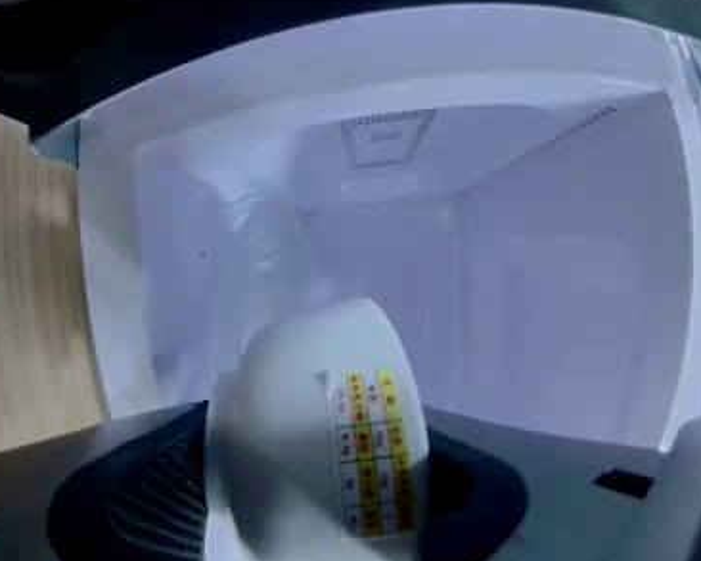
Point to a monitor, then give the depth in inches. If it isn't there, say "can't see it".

can't see it

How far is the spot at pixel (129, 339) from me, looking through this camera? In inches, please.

3.1 inches

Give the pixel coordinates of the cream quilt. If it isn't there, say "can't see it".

can't see it

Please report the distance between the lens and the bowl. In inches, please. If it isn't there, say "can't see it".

3.0 inches

